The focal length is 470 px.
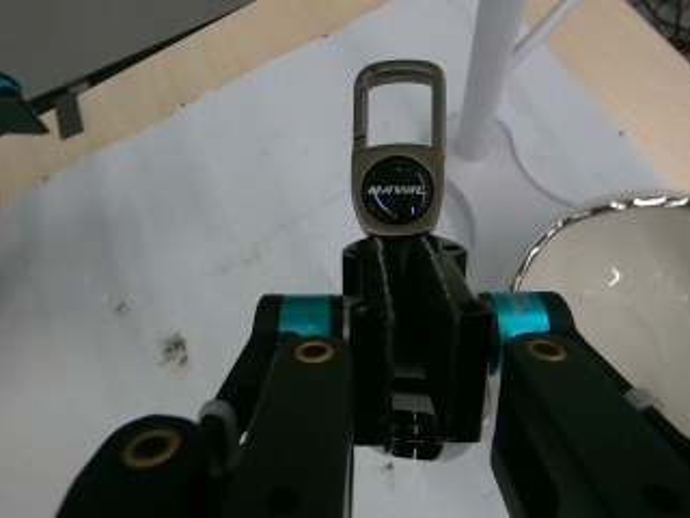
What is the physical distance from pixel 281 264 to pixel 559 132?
0.202 meters

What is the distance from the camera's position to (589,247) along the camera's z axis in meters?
0.224

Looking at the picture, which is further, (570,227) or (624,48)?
(624,48)

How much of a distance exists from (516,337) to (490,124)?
0.730 feet

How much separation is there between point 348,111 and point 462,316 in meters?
0.292

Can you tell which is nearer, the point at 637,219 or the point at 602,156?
the point at 637,219

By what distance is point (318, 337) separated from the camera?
7.5 centimetres

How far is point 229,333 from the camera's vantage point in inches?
12.03

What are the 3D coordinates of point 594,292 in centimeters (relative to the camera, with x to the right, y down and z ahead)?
(13.8, 1.9, 25.7)

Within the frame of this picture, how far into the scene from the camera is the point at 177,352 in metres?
0.307

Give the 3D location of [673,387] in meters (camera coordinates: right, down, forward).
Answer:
(0.172, 0.067, 0.241)

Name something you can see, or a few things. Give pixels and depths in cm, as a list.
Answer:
- key fob (397, 152): 12.5 cm
- post (492, 74): 23.2 cm

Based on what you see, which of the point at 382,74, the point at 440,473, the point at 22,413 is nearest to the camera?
the point at 382,74

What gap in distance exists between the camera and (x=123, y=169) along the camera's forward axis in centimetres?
35.7

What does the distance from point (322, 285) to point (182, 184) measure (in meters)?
0.133

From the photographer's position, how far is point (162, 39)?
1129mm

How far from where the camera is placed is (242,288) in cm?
31.4

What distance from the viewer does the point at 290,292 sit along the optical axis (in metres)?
0.309
